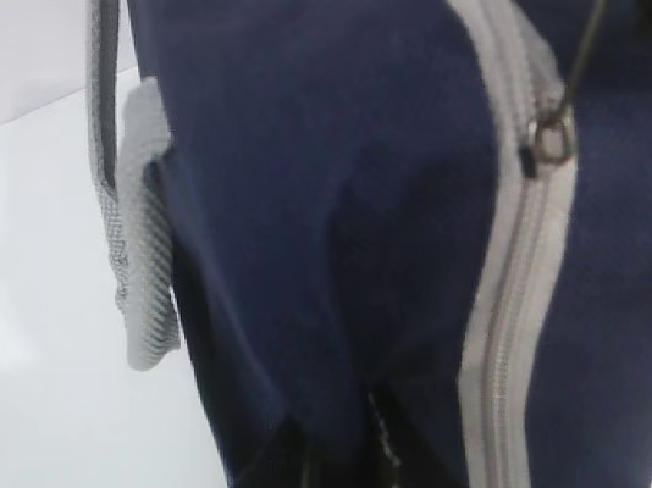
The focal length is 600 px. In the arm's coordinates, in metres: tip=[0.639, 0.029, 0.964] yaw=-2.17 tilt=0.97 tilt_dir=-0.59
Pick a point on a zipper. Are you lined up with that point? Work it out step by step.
Zipper: at (517, 316)
Going straight down, the gripper lands at: (344, 431)
Offset right in the image ≈ 0.029 m
Offset up in the image ≈ 0.010 m
Image right, in the arm's axes = (cos(yaw), sin(yaw)) = (cos(-2.17), sin(-2.17)) = (-0.564, -0.826)
Image up, in the arm's axes = (-sin(yaw), cos(yaw)) = (0.826, -0.564)
Move = offset right × image right + offset up × image up = 0.029 × (-0.564, -0.826) + 0.010 × (0.826, -0.564) = (-0.008, -0.030) m
New position = tip + move = (0.639, 0.029) + (-0.008, -0.030) = (0.631, -0.001) m
Length of the move = √((-0.008)² + (-0.030)²) = 0.031 m
Lined up (within 0.02 m)? 0.031 ≥ 0.02, so no
